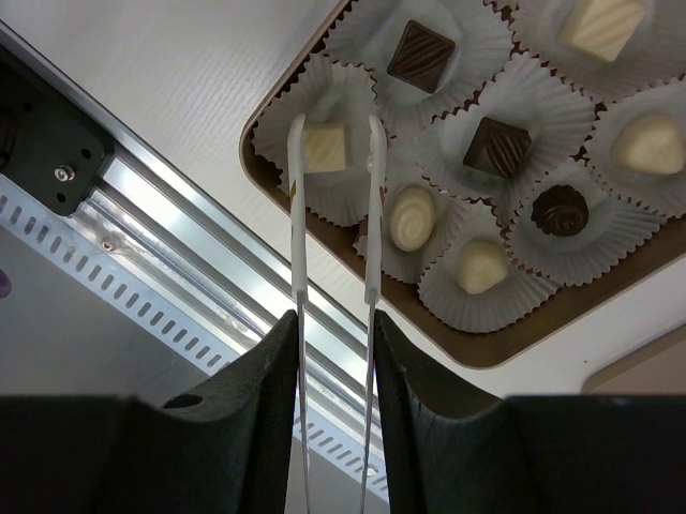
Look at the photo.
how wide the chocolate at (422,56) is?
a) 9 mm b) 25 mm c) 15 mm d) 5 mm
b
Please report the distance between the lens and the pleated white paper cup at (332,91).
a) 215 mm b) 361 mm c) 127 mm d) 76 mm
a
Could you work out the distance between the chocolate at (422,56) and the pleated white paper cup at (332,91)?
a) 24 mm b) 47 mm c) 91 mm
b
